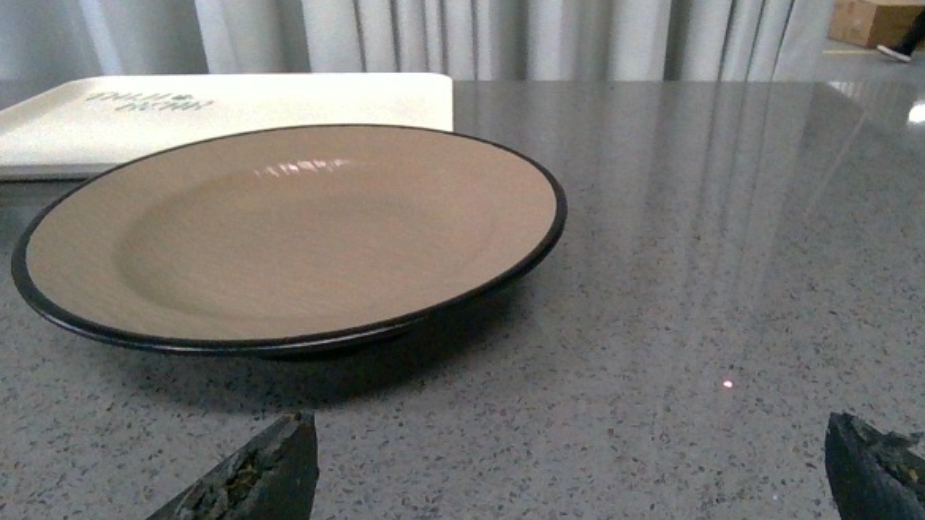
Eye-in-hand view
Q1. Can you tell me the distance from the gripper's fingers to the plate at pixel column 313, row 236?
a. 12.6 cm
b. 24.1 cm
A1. b.

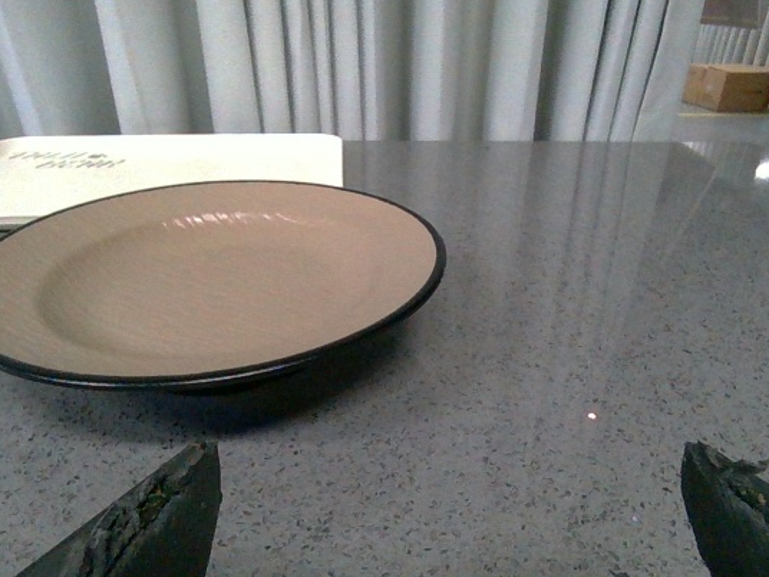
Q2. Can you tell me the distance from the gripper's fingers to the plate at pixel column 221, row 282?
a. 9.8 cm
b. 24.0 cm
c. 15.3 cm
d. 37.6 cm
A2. b.

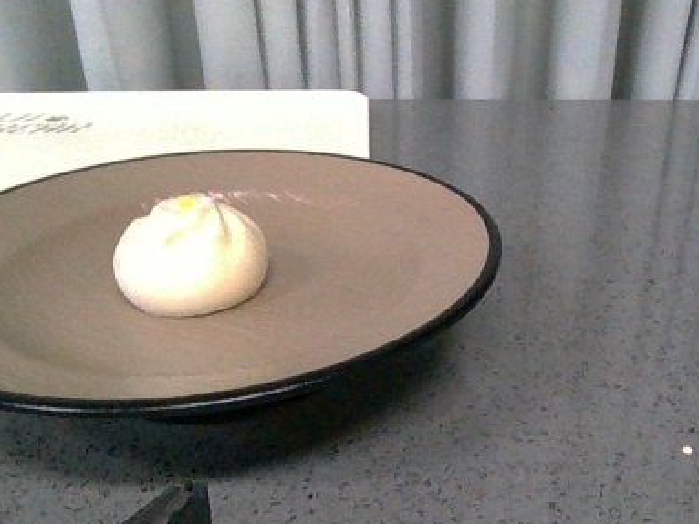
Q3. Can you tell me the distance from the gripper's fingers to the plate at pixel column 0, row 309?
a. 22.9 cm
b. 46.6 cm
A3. a.

